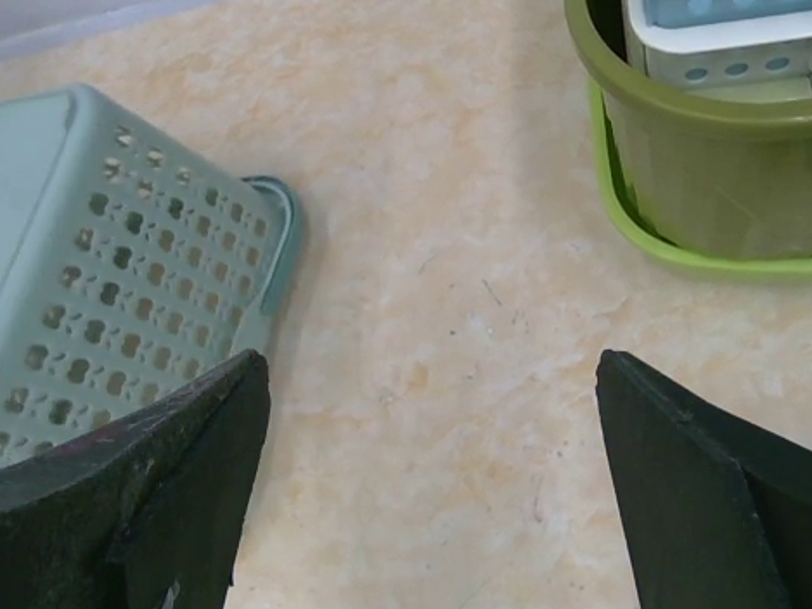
Want the lime-green large container at (x=800, y=258) farther from the image centre? Push it from which side, right or left?
(A) right
(B) left
Answer: B
Sorting detections by x descending, would the white perforated basket at (x=714, y=42) come before or after an object sitting exactly at the image centre?
(A) after
(B) before
Answer: B
If this image were split down the middle into two tiles, which tile would lack the part of the white perforated basket at (x=714, y=42), right or left?
(A) right
(B) left
Answer: B
